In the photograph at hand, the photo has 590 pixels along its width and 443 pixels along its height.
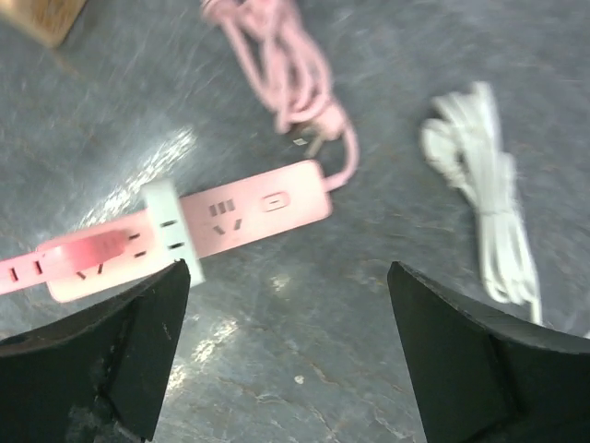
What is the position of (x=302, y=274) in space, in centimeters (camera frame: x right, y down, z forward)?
(0.7, 4.2, 28.8)

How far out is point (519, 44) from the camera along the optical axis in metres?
0.300

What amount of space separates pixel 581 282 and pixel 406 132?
210 mm

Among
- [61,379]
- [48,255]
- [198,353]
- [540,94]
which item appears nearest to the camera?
[61,379]

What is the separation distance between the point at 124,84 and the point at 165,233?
0.142 metres

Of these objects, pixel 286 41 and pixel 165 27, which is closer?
pixel 286 41

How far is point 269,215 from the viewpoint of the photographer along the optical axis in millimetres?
255

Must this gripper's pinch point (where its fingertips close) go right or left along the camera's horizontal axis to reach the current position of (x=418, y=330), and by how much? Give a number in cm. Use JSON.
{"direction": "right", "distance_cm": 4.3}

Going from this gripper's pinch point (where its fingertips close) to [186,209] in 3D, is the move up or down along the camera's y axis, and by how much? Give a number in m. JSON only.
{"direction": "up", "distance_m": 0.029}

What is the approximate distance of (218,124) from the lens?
0.275 metres

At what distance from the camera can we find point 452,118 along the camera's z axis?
25.9 centimetres

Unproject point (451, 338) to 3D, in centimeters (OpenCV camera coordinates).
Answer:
(4.1, 3.0, 9.3)

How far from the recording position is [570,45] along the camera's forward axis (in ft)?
1.000

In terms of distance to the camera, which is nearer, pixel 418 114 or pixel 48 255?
pixel 48 255

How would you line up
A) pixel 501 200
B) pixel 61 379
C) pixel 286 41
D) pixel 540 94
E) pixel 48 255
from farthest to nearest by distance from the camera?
pixel 540 94, pixel 501 200, pixel 286 41, pixel 48 255, pixel 61 379

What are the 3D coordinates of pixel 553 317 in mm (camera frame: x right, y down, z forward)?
(231, 84, 317)

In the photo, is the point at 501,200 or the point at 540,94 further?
the point at 540,94

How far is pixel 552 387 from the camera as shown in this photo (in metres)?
0.057

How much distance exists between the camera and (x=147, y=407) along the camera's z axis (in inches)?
4.22

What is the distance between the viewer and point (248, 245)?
282 mm

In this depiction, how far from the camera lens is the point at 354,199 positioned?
290 mm

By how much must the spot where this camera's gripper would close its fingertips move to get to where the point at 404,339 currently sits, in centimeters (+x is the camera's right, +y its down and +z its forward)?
(4.3, 2.2, -1.6)

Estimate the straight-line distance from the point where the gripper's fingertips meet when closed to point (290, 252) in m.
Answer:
0.137

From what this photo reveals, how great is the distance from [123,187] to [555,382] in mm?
277

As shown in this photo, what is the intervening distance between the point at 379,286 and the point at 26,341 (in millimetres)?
258

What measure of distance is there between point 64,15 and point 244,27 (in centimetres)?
12.3

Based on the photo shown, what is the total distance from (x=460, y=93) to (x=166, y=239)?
0.845 ft
